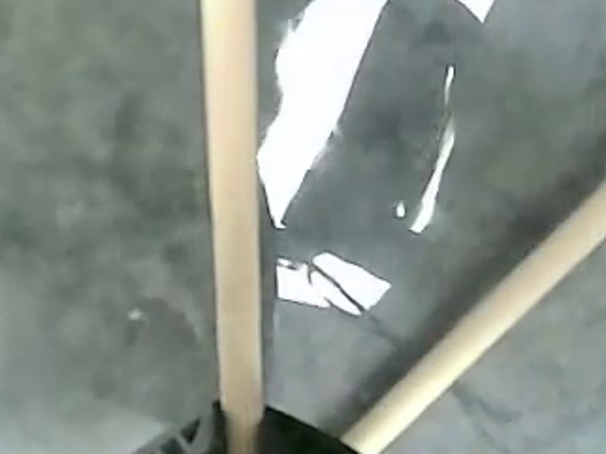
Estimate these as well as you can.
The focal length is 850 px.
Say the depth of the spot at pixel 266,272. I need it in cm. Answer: roughly 12 cm
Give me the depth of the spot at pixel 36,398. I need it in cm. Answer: roughly 12 cm
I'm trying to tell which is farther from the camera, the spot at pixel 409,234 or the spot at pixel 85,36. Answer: the spot at pixel 409,234
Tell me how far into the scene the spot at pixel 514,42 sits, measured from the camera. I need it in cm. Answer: roughly 11 cm
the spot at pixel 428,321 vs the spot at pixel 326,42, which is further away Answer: the spot at pixel 428,321
